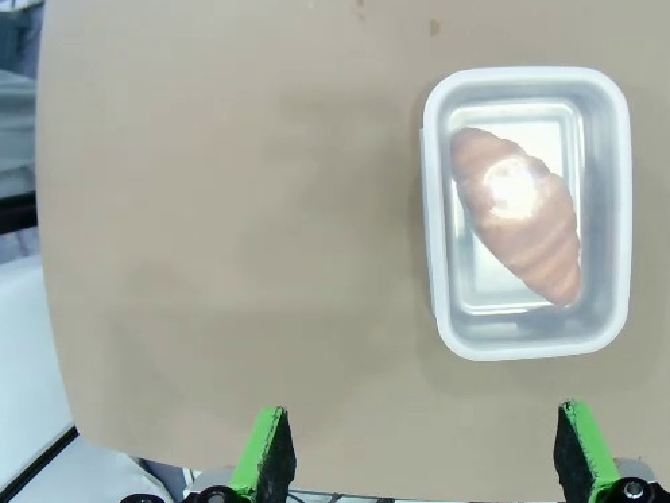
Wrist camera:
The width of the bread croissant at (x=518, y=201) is 69mm.
